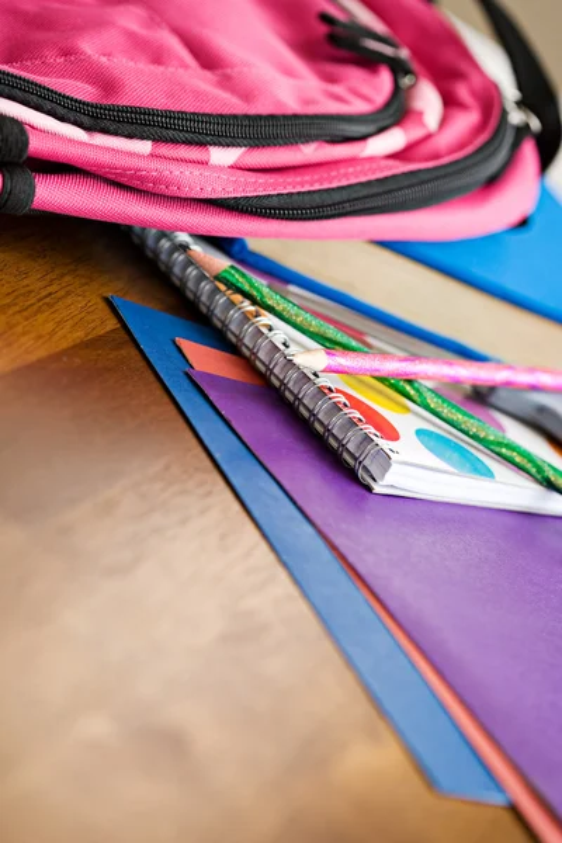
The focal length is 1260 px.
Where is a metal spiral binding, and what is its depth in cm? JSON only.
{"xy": [274, 358], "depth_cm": 42.9}
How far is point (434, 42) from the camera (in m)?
0.62
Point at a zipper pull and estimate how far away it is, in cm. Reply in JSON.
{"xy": [371, 47], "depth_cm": 54.7}
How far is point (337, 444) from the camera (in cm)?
41.3
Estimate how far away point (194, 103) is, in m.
0.44
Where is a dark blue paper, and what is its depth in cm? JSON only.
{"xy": [318, 571], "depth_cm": 37.7}
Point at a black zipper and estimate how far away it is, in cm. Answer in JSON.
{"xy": [394, 187], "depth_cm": 49.1}
